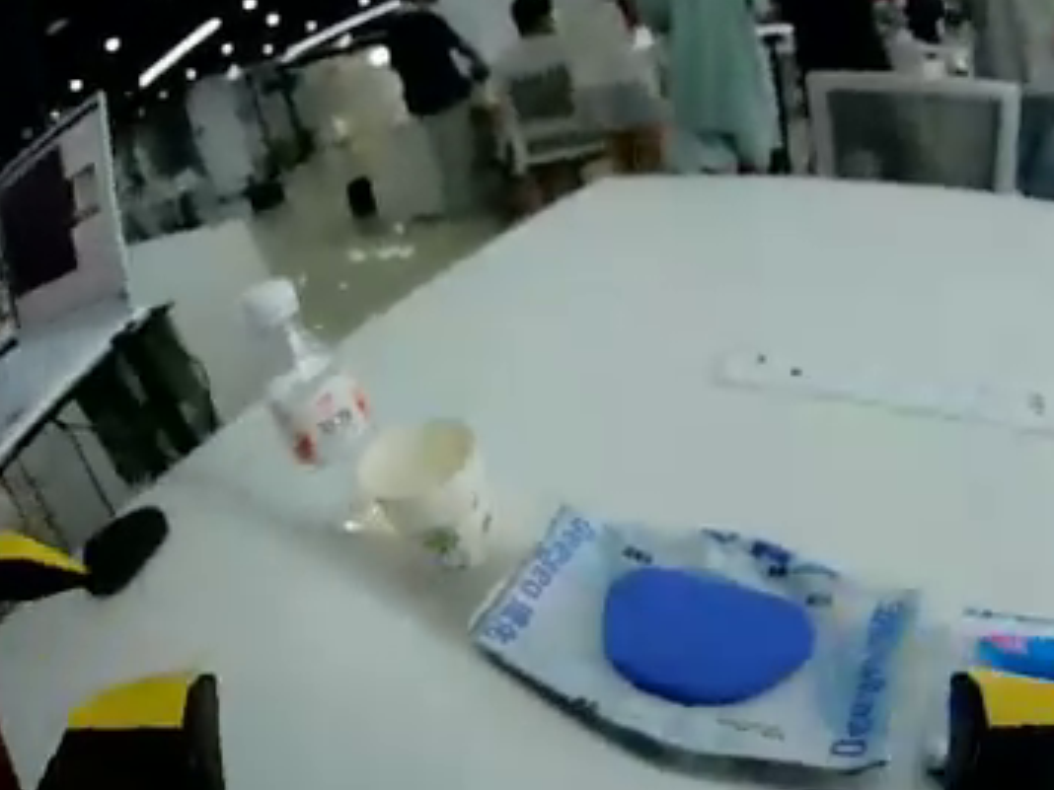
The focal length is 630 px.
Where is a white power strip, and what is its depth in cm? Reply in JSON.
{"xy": [1011, 406], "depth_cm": 38.3}
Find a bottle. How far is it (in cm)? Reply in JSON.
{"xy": [318, 406], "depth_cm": 35.6}
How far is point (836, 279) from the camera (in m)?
0.60
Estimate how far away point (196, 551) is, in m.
0.42
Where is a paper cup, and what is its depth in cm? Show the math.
Pixel: (436, 451)
Opposite edges: (411, 427), (439, 564)
Apparent span = √((439 - 411)² + (564 - 427)²) = 140 px
Actual span ≈ 8.0 cm
Depth = focal length · actual span / apparent span = 630 · 8.0 / 140 = 36.0 cm
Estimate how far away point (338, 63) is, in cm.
403.1
